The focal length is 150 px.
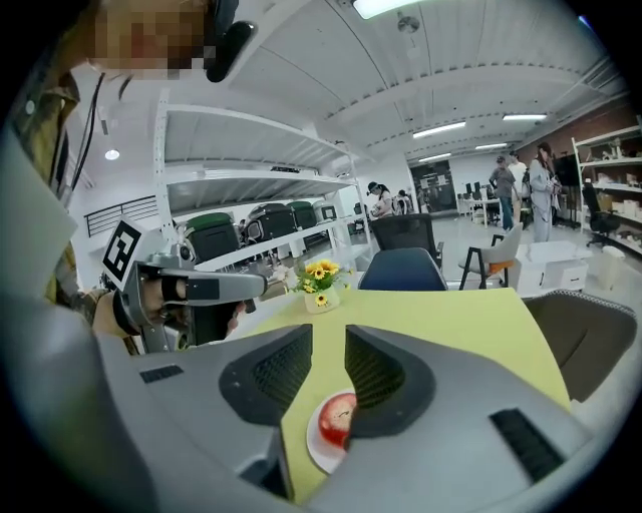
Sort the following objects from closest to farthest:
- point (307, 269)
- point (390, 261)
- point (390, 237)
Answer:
point (307, 269) → point (390, 261) → point (390, 237)

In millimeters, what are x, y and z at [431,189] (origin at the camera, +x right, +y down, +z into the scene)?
(3801, -2236, 4502)

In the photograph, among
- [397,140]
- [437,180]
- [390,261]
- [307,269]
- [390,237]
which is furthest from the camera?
[437,180]

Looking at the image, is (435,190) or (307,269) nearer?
(307,269)

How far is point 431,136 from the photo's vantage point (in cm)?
321.0

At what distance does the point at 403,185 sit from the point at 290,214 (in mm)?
5176

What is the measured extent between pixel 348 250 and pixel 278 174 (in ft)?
4.200

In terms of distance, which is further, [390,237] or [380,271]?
[390,237]

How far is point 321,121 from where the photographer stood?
228.4cm

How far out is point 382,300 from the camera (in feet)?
1.594

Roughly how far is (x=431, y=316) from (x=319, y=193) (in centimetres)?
201.3

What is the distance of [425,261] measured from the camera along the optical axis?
67.6 cm

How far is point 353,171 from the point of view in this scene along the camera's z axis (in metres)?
1.863

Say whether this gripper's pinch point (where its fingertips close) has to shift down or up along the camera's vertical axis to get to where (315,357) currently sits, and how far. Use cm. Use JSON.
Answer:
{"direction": "down", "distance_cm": 20.3}

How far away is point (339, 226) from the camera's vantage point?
2.331 metres

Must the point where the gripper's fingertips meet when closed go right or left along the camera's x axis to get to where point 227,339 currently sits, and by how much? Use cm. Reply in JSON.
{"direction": "left", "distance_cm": 47.3}

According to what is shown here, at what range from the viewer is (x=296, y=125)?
197.4 centimetres

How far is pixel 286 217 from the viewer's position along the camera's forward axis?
41.23 inches

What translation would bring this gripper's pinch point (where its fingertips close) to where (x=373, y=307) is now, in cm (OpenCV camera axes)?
(16.6, 12.5, 35.9)

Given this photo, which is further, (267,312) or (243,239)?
(243,239)

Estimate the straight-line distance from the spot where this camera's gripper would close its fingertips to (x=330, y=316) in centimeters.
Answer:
40.3

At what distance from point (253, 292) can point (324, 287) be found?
14.04 inches

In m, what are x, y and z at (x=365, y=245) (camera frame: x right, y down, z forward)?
(0.552, -0.091, 2.004)

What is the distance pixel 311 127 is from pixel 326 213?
169.7 cm

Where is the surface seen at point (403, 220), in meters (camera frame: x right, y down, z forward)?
(0.569, -0.229, 1.008)

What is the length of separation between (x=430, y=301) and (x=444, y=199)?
5.896m

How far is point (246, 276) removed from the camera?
0.466 feet
